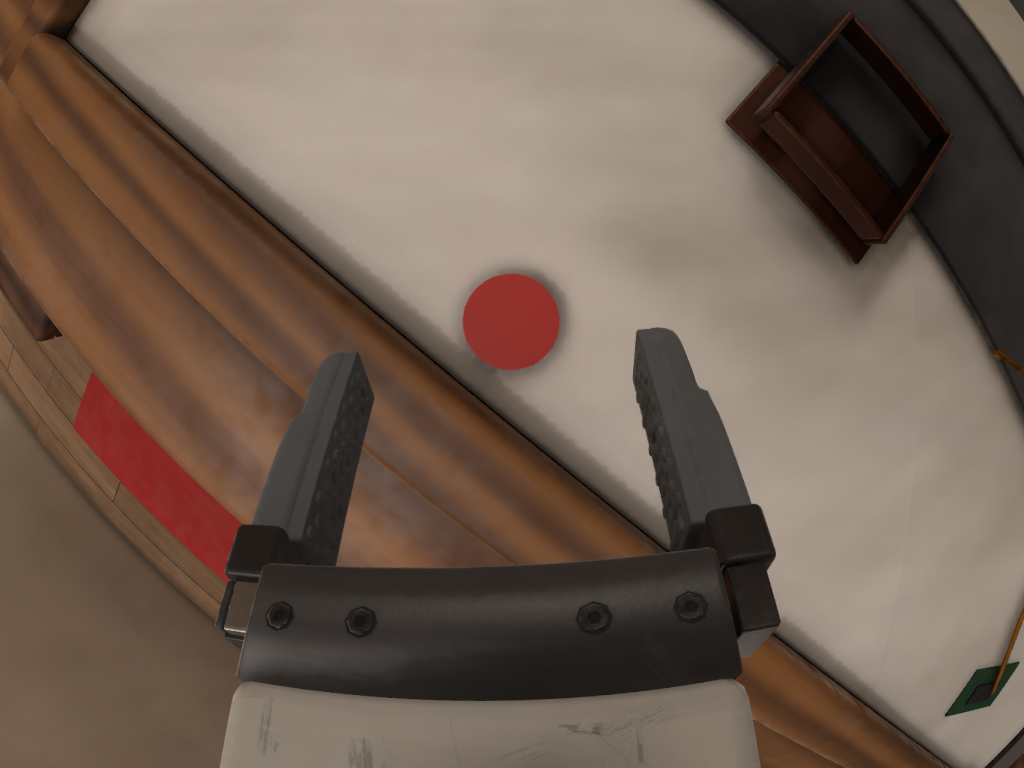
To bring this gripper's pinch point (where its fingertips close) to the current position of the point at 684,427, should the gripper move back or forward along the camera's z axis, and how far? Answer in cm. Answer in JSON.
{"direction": "back", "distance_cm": 3.4}

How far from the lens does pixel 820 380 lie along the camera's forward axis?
0.775ft

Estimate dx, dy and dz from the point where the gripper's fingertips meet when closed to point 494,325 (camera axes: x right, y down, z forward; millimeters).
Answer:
(-4, -21, 101)

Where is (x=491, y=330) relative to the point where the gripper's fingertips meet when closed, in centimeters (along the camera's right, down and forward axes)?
(-0.6, -1.9, 10.2)

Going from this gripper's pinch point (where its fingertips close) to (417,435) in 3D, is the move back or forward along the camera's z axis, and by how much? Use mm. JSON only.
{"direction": "forward", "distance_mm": 95}

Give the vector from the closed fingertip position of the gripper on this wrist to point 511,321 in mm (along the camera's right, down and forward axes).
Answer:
(3, -23, 101)

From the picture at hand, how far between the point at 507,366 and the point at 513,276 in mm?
41

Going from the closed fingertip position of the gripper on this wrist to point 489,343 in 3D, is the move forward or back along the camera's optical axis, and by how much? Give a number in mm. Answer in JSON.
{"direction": "forward", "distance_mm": 103}

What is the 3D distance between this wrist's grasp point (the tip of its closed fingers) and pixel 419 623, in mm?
77

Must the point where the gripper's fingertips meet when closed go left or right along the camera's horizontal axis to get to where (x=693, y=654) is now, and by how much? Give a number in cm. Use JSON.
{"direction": "right", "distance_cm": 2.6}

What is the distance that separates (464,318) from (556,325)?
0.042 meters

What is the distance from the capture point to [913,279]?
0.221 metres

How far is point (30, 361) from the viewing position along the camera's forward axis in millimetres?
1068

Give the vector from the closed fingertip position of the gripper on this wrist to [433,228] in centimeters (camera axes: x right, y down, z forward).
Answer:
(-3.3, -6.7, 9.9)

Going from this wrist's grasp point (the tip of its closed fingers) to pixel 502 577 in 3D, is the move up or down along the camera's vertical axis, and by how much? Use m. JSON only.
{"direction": "down", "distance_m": 0.032}

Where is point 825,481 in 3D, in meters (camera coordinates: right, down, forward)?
(0.175, 0.055, 0.248)

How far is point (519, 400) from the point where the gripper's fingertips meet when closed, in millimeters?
116

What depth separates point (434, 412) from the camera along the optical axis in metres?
0.223

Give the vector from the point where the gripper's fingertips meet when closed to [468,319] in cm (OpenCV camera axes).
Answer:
(-1.6, -2.4, 10.1)

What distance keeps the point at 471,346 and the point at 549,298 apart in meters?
0.042
